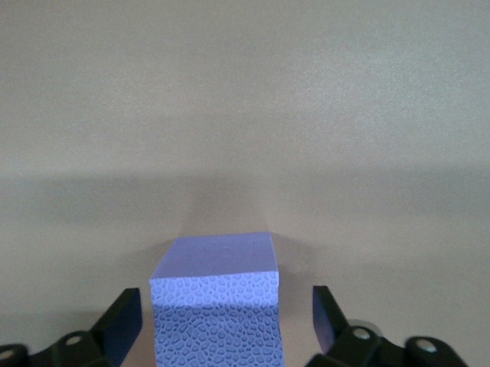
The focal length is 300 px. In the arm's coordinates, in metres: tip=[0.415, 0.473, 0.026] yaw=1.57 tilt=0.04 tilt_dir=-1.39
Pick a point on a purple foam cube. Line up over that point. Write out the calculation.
Purple foam cube: pixel (215, 283)
Going straight down, the gripper lands at: (227, 292)
Error right in the picture ≈ -0.002 m
Error up in the picture ≈ 0.021 m
Picture right, in the arm's axes = (cos(yaw), sin(yaw)) = (cos(1.57), sin(1.57)) = (0.001, 1.000)
Picture up, in the arm's axes = (-sin(yaw), cos(yaw)) = (-1.000, 0.001)
Move = error right · picture right + error up · picture up = -0.002 · (0.001, 1.000) + 0.021 · (-1.000, 0.001) = (-0.021, -0.002) m
New position = tip + move = (0.415, 0.473) + (-0.021, -0.002) = (0.394, 0.471) m
Distance to move = √((-0.021)² + (-0.002)²) = 0.021 m
Lined up before the move (within 0.02 m)? 0.021 ≥ 0.02, so no
